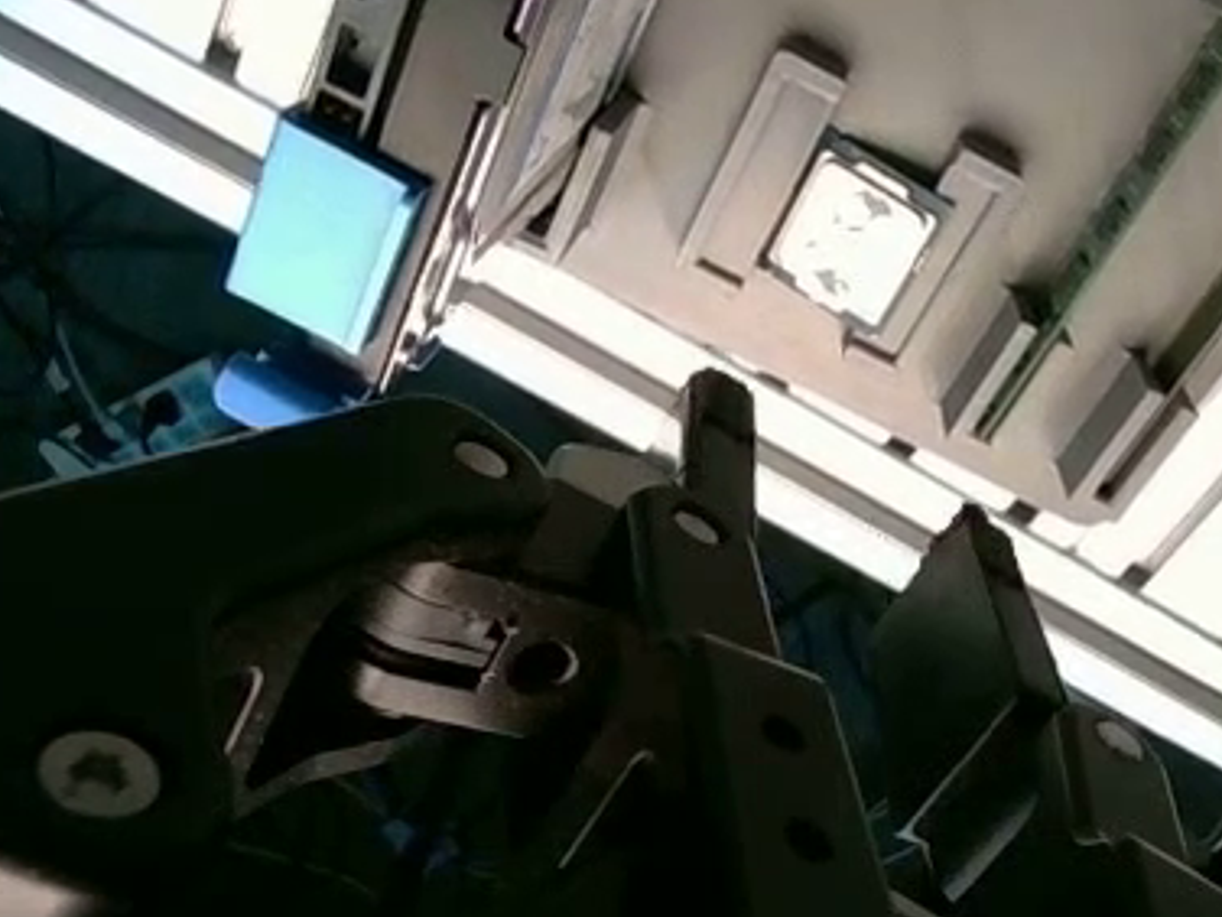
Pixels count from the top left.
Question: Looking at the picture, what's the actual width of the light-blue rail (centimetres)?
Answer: Around 2 cm, I'd say.

